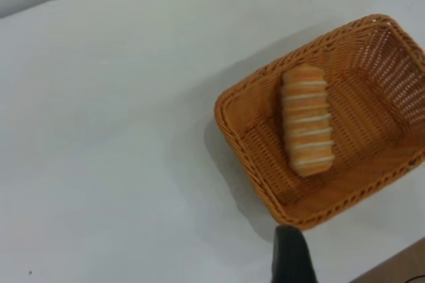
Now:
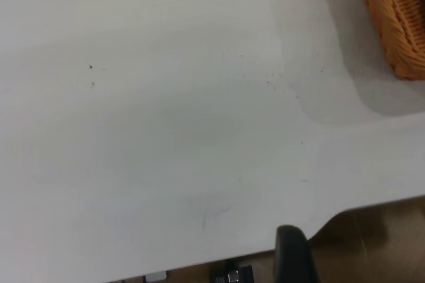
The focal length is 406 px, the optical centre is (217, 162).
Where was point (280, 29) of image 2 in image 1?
[197, 211]
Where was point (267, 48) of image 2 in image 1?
[191, 231]
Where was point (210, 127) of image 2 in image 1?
out of view
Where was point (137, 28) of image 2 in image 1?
[73, 238]
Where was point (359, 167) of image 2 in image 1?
out of view
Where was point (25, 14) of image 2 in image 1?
out of view
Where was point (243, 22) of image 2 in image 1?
[166, 211]
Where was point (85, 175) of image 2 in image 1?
out of view
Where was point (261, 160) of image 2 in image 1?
out of view
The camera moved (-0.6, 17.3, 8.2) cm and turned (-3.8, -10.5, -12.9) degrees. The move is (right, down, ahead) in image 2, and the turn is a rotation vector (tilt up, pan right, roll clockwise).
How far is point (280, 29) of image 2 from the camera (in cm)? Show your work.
Same point in image 1: (197, 211)
Lens distortion: small
Without the rotation = (197, 211) rotated by (3.8, 10.5, 12.9) degrees = (264, 187)
Parallax in y = 187 - 29 = 158 px
Pixels from centre = 187 - 162 = 25 px
Depth = (focal length · move down - pixels from centre · move ahead) / parallax = (406 · 17.3 - 25 · 8.2) / 158 = (7023.8 - 205) / 158 = 6818.8 / 158 = 43.2 cm
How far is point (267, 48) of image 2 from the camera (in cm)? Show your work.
Same point in image 1: (191, 231)
Lens distortion: small
Without the rotation = (191, 231) rotated by (3.8, 10.5, 12.9) degrees = (253, 205)
Parallax in y = 205 - 48 = 157 px
Pixels from centre = 205 - 162 = 43 px
Depth = (focal length · move down - pixels from centre · move ahead) / parallax = (406 · 17.3 - 43 · 8.2) / 157 = (7023.8 - 352.6) / 157 = 6671.2 / 157 = 42.5 cm
